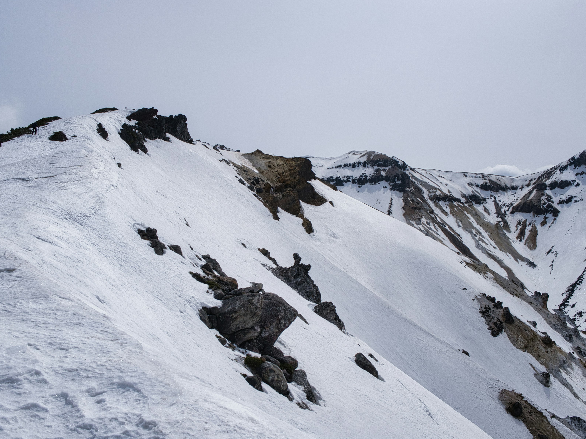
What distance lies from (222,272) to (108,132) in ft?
93.4

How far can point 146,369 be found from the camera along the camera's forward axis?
623cm

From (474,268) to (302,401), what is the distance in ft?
229

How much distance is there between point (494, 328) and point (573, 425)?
13.5 meters

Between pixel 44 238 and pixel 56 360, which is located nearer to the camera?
pixel 56 360

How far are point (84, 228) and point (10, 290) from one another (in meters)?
7.40

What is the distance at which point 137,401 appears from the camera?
5.49m

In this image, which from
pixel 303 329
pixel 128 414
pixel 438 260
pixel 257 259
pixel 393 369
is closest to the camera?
pixel 128 414

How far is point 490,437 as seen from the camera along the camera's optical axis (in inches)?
1027

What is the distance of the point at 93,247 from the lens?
13.4 metres

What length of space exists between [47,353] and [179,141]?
195 ft

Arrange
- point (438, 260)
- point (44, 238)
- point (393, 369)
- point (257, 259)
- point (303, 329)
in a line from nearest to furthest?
1. point (44, 238)
2. point (303, 329)
3. point (393, 369)
4. point (257, 259)
5. point (438, 260)

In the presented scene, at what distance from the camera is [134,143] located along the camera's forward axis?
42.4 metres

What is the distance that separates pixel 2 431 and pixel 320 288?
3977cm

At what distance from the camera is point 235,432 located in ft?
18.0

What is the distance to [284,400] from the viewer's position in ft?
38.7

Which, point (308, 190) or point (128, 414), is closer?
point (128, 414)

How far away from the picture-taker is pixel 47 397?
5.33 metres

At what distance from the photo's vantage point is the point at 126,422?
5.09 meters

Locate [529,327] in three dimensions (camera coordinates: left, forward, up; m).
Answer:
(-37.68, 53.49, -17.35)

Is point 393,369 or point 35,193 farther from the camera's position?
point 393,369

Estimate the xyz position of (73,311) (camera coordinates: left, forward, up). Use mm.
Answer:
(5187, 7575, -2186)

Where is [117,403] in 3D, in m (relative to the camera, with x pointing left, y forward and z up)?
(2.97, 5.42, -3.12)
